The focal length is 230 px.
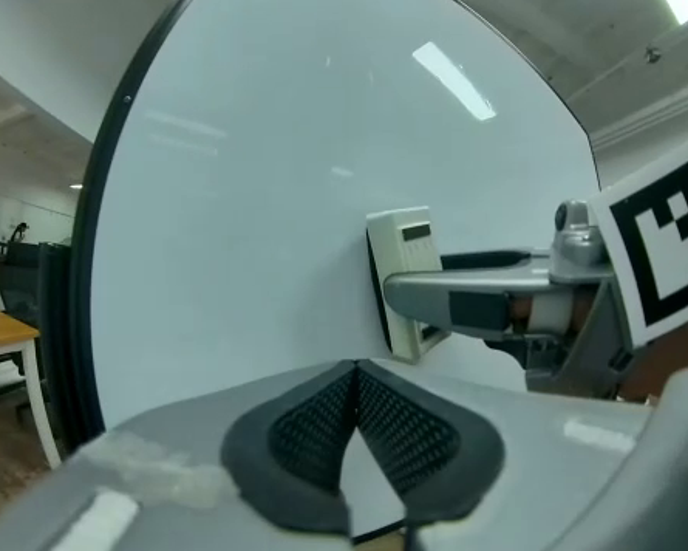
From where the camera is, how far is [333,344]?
0.201 meters

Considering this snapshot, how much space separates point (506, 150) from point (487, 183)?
109mm

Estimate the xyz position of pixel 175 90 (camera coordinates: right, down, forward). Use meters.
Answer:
(-0.148, -0.154, 0.137)

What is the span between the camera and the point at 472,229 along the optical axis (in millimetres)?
270

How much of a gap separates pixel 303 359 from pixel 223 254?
4.19 inches

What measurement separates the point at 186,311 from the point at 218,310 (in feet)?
0.081

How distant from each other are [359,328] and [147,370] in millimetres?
176

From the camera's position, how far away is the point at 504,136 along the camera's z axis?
31.9cm

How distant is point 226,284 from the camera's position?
0.168 meters

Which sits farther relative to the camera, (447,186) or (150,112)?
(447,186)

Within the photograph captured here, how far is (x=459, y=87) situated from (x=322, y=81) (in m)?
0.243

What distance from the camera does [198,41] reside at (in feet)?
0.447

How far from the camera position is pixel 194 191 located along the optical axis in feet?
0.507

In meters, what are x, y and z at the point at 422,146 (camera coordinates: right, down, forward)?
(0.094, -0.150, 0.240)

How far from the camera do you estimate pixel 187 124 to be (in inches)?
5.77

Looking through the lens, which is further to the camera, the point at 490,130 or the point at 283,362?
the point at 490,130

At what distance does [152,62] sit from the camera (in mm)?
121

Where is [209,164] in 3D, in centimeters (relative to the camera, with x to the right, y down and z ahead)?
(-10.8, -8.5, 15.7)

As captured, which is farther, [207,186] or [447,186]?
[447,186]

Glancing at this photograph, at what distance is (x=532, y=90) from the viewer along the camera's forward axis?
0.397 m

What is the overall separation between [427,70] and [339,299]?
13.34 inches
